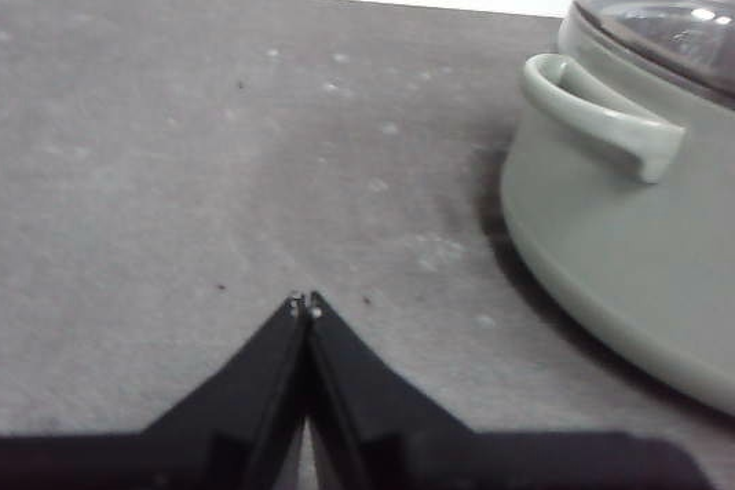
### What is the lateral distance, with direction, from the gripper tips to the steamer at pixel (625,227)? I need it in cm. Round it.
Roughly 13 cm to the right.

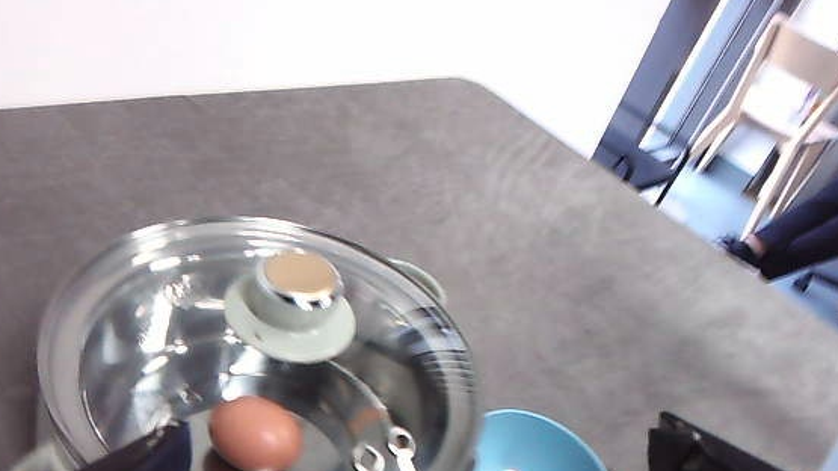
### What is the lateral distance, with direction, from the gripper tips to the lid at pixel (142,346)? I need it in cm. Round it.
Roughly 17 cm to the left.

